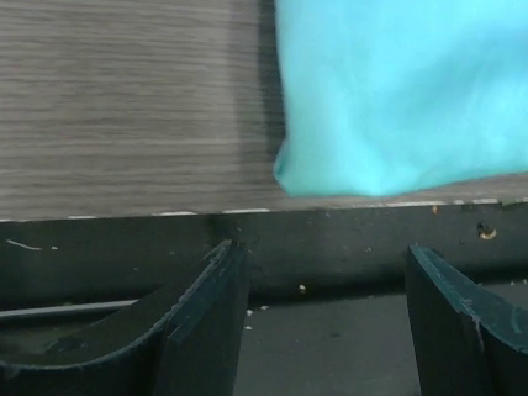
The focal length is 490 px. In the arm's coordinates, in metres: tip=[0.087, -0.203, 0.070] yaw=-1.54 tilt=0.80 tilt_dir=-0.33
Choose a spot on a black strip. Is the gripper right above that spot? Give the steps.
Black strip: at (336, 231)
Where the gripper would land: (275, 223)
Gap right in the picture ≈ 0.027 m
Gap up in the picture ≈ -0.005 m
Picture right, in the arm's axes = (cos(yaw), sin(yaw)) = (cos(-1.54), sin(-1.54)) = (0.031, -1.000)
Picture up, in the arm's axes = (-sin(yaw), cos(yaw)) = (1.000, 0.031)
Move = gap right * picture right + gap up * picture up = 0.027 * (0.031, -1.000) + (-0.005) * (1.000, 0.031) = (-0.004, -0.027) m
New position = tip + move = (0.087, -0.203) + (-0.004, -0.027) = (0.083, -0.230) m
Length of the move = sqrt((-0.004)^2 + (-0.027)^2) = 0.027 m
Lined up (within 0.02 m)? 0.027 >= 0.02, so no
